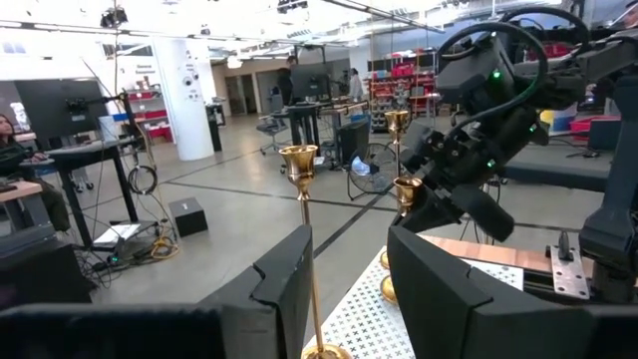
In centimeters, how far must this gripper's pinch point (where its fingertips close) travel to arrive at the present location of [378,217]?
283.4

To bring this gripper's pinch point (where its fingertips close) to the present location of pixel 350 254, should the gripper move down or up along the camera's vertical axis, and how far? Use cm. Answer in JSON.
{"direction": "down", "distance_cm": 51.3}

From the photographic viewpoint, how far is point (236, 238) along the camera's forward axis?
9.206 ft

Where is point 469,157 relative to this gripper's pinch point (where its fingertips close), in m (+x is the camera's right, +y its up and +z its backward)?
(0.151, 0.047, -0.242)

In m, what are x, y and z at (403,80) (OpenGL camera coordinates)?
(1.354, 1.697, -5.358)

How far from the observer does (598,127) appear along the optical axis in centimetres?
84.4

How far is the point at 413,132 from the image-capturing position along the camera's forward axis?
388 millimetres

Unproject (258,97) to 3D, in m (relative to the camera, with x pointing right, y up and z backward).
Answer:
(-1.145, 1.541, -5.845)

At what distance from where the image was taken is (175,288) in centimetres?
220.5

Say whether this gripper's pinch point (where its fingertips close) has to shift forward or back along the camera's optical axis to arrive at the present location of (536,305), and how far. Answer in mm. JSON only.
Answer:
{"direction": "back", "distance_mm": 53}

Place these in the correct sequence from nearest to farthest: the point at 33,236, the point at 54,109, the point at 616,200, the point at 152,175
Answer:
the point at 616,200, the point at 33,236, the point at 54,109, the point at 152,175

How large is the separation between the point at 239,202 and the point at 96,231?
4.456 feet

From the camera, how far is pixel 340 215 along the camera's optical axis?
299.6 cm

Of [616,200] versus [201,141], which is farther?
[201,141]

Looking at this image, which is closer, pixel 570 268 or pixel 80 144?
pixel 570 268

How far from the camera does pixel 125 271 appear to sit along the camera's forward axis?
2498mm

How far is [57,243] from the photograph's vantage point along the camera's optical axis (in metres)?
1.980

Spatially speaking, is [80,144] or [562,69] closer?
[562,69]

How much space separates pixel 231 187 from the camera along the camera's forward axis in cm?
411.3

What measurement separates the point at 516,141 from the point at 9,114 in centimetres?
327.1

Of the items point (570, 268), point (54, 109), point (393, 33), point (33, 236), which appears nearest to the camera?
point (570, 268)

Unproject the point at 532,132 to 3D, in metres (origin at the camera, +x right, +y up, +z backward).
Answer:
(0.232, 0.055, -0.351)

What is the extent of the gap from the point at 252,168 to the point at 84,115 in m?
2.545

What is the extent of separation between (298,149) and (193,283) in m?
2.280

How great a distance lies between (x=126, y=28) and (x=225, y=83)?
5.537 ft

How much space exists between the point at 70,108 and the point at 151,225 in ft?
3.802

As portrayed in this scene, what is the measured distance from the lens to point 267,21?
5373mm
